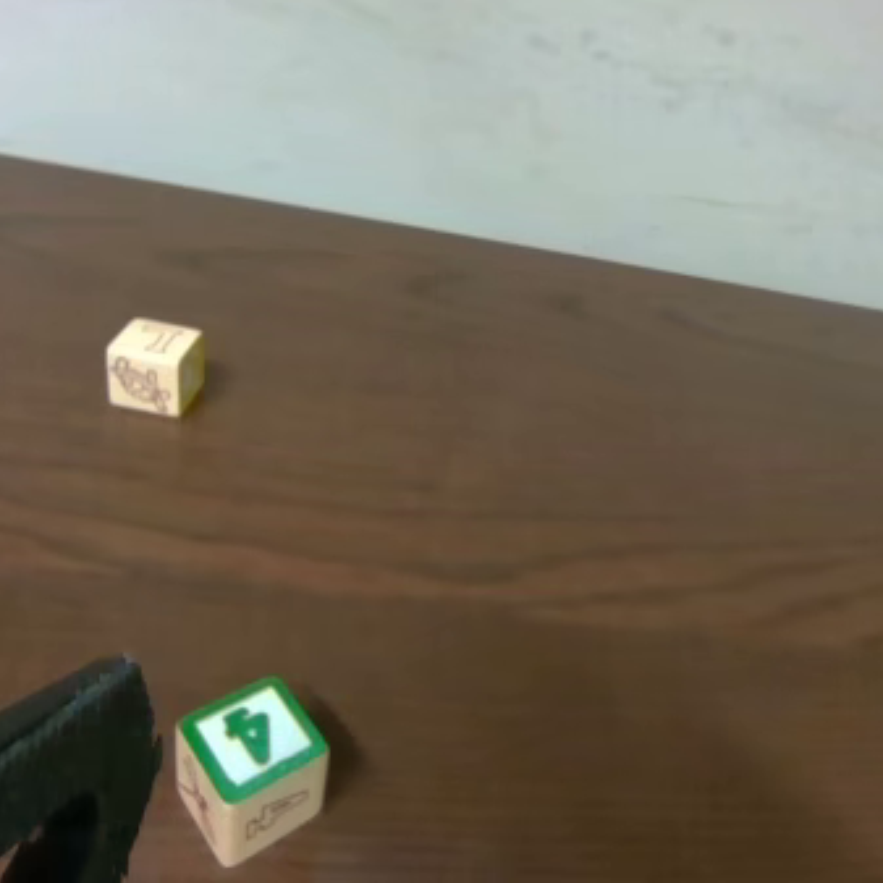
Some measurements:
How far do I shift left or right to line up with the block at (250, 740)?
Answer:
left: 3.1 in
How far does the arm still need to advance before the fingertips are even with the block at (250, 740)?
Answer:
3.7 in
